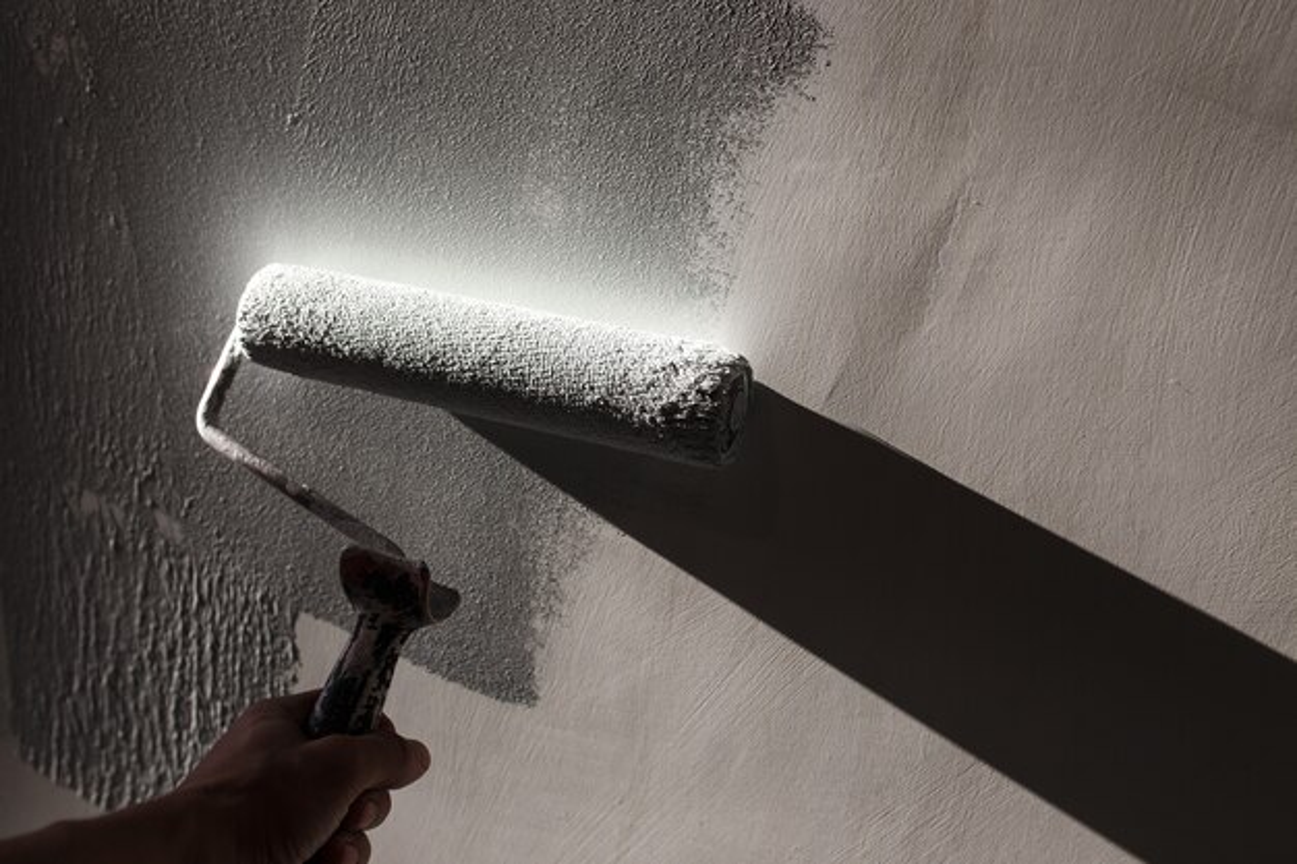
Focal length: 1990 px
Depth reading at the black handle (centimeters)? Digits only. 93.9
Is it more than 170cm from the camera to the spot at pixel 703,127? (yes/no) No.
the depth at the paint roller (centimeters)? Digits only. 94.9
distance from the paint roller at 471,386 to the black handle at 359,678 (centimeters)? Digits only. 14.7
How far would I have to move to get from the spot at pixel 222,23 to the spot at pixel 1177,548 in a straight line (centimeters)? Digits only. 53.9
The spot at pixel 618,56 and the spot at pixel 703,127: distance (centimeters)? Digits only. 5.4
Report the depth value at the spot at pixel 222,23. (in centimeters) Digits only. 101.6
Tell me the distance from the viewpoint to the spot at pixel 618,56. (in centimeters) Digits only. 95.9
